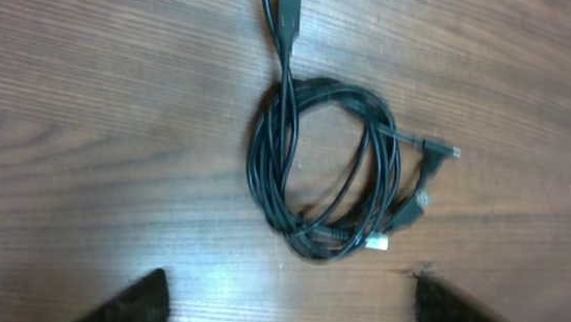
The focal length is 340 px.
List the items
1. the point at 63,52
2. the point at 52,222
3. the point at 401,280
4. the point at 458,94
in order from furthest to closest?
the point at 401,280
the point at 458,94
the point at 52,222
the point at 63,52

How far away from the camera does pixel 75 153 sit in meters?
0.23

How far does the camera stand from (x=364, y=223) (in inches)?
10.30

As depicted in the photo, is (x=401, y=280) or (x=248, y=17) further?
(x=401, y=280)

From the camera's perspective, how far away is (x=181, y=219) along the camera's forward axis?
0.25 metres

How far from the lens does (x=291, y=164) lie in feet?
0.83

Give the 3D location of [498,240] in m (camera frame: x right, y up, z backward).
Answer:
(0.196, -0.073, -0.301)

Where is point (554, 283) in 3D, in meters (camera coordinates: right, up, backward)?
(0.271, -0.124, -0.327)

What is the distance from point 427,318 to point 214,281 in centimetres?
21.0

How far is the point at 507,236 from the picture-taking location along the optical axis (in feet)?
0.99

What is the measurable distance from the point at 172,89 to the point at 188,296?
0.519 feet

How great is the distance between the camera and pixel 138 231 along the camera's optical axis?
24.6 cm

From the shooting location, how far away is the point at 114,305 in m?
0.07

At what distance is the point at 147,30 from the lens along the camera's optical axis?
215 millimetres

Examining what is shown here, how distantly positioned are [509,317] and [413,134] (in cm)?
22.7

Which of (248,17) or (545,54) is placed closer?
(248,17)

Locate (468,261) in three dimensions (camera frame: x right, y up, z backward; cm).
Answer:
(16.8, -9.2, -30.2)

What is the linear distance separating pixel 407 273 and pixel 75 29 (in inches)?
12.12

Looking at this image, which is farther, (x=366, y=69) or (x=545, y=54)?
(x=545, y=54)

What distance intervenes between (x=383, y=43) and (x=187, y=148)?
157 millimetres

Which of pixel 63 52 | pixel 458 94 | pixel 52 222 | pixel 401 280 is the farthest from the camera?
pixel 401 280

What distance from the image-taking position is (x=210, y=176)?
0.24 m

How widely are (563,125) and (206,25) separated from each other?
0.30 metres
